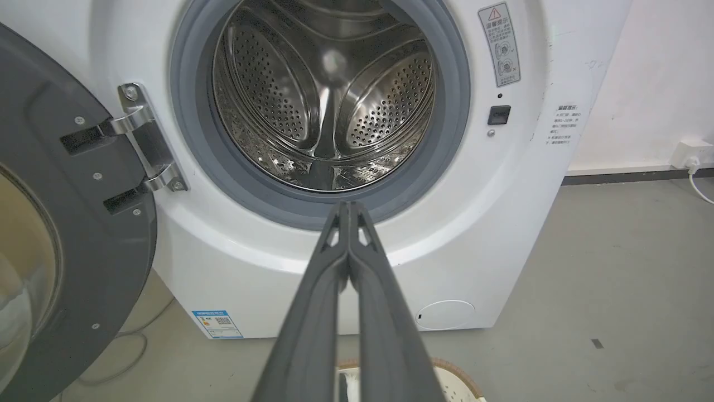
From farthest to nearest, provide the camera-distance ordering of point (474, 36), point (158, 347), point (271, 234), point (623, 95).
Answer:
point (623, 95), point (158, 347), point (271, 234), point (474, 36)

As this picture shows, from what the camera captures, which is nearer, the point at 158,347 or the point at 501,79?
the point at 501,79

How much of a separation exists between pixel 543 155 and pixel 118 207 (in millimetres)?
499

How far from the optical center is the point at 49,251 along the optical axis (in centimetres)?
26.7

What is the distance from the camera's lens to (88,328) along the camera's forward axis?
319 mm

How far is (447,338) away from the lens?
58.4cm

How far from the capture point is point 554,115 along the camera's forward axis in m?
0.296

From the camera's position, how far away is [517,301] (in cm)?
64.2

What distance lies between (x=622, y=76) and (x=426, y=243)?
2.879 feet

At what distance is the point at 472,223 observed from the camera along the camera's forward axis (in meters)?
0.387

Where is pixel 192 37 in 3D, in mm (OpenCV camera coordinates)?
(-161, -156, 266)

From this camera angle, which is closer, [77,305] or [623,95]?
[77,305]

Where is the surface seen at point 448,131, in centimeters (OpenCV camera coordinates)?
(11.2, -7.6, 32.7)

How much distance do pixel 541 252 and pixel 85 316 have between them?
0.951 meters

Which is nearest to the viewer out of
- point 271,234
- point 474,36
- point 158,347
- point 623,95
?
point 474,36

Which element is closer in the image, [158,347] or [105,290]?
[105,290]

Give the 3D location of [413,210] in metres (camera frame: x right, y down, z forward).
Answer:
(0.086, 0.023, 0.401)

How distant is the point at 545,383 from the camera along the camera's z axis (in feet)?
1.642

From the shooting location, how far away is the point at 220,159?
35.8 centimetres

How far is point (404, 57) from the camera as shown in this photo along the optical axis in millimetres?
345

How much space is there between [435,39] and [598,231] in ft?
2.877

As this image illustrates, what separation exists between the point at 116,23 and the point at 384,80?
11.86 inches

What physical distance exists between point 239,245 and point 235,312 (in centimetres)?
17.7
